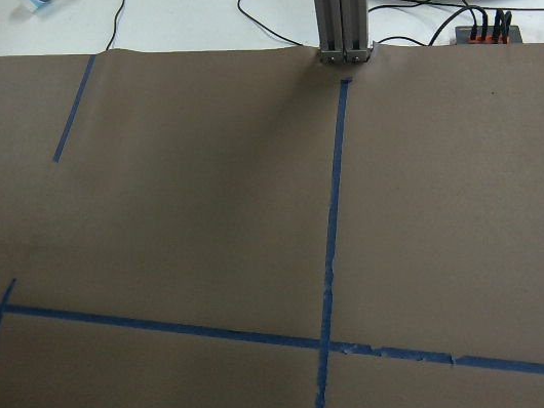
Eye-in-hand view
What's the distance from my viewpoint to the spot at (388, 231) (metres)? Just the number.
0.541

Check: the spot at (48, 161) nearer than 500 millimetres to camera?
No.

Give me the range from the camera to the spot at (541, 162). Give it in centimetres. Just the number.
53.8

